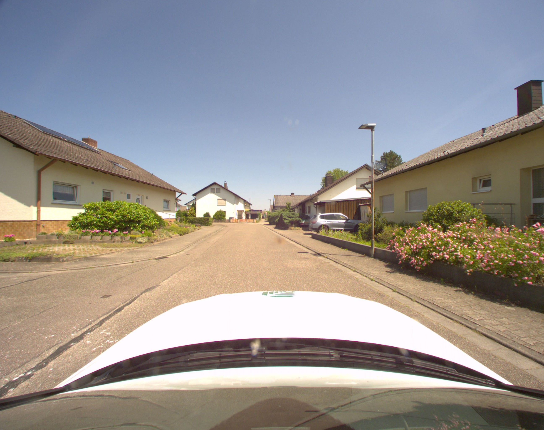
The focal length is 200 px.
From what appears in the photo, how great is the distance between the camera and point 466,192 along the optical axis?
8330mm

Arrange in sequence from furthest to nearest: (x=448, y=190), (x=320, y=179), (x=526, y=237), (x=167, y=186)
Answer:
(x=320, y=179)
(x=167, y=186)
(x=448, y=190)
(x=526, y=237)

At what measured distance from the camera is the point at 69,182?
37.2ft

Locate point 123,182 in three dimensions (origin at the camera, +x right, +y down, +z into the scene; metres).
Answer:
(-11.56, -2.34, 15.47)

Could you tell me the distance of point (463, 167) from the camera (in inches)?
333

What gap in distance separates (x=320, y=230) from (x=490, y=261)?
465 inches

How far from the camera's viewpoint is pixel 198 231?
777 inches

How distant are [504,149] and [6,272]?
15.8 metres

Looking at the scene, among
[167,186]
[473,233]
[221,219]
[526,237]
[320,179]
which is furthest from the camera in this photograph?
[320,179]

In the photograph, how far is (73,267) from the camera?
614 cm

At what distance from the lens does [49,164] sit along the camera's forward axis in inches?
405

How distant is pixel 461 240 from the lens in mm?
4800

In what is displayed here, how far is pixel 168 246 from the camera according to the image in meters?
10.3

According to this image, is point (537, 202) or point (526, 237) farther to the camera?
point (537, 202)

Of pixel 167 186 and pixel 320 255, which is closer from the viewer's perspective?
pixel 320 255

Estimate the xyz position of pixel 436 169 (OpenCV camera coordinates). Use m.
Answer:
(7.72, -2.09, 9.79)

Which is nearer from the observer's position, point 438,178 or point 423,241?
point 423,241

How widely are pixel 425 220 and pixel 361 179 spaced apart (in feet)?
55.1

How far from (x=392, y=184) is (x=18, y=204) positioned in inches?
793

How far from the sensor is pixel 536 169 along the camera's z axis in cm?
648

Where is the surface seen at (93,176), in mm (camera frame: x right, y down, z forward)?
(-11493, -2329, 12843)

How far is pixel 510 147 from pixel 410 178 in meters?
4.80

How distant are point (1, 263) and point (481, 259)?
13.1 metres
